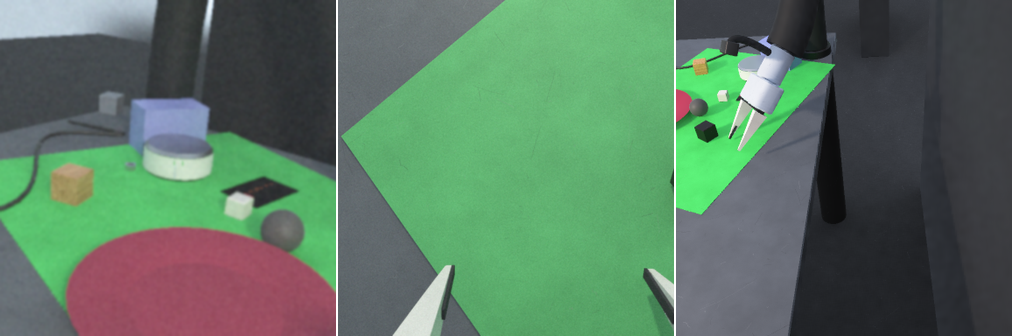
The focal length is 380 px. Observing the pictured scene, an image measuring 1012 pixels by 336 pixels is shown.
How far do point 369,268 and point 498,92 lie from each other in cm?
13.0

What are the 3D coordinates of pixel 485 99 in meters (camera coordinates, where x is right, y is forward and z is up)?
(-0.013, 0.239, 0.043)

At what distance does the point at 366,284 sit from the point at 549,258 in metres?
0.101

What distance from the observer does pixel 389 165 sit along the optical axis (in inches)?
9.25

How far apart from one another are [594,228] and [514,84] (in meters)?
0.105

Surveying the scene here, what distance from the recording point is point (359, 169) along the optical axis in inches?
9.49

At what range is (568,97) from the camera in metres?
0.223

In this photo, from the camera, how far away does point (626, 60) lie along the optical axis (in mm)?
225

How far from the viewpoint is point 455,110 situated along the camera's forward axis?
24.1 cm

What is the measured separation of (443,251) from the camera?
0.200 metres

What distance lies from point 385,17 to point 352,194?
15.8 centimetres

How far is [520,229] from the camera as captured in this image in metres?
0.194

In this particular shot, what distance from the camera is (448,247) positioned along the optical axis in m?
0.200

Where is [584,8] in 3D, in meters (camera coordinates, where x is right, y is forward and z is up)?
(0.052, 0.252, 0.106)

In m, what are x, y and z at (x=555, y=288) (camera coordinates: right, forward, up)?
(0.023, 0.177, -0.056)

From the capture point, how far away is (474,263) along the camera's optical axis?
0.631ft

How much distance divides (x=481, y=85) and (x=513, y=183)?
0.251 feet
